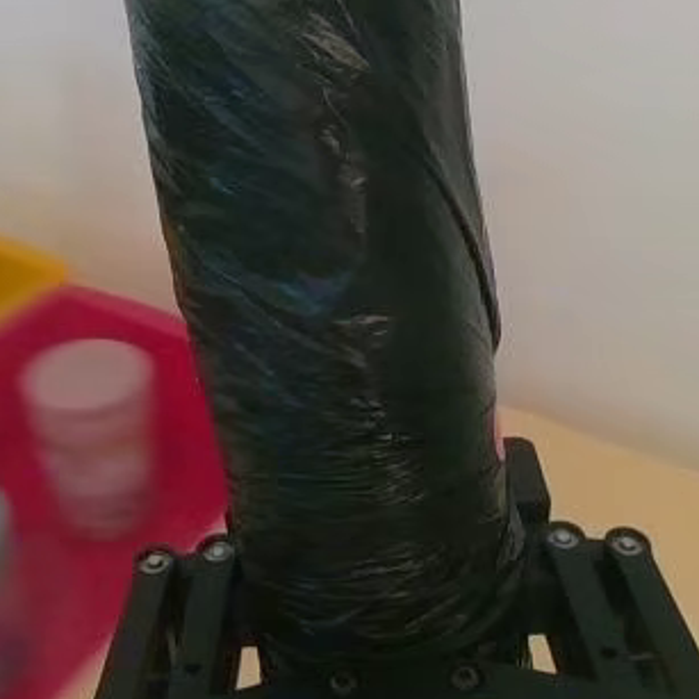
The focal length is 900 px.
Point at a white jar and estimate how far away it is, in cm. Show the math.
Position in the image: (89, 388)
Edge pixels: (86, 340), (86, 533)
Apparent size = 533 - 340 = 193 px
Real size ~ 8.4 cm
Distance = focal length * real size / apparent size = 900 * 8.4 / 193 = 39.2 cm
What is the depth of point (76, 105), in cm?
50.2
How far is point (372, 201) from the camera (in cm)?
10.7
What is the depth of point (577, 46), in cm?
34.0
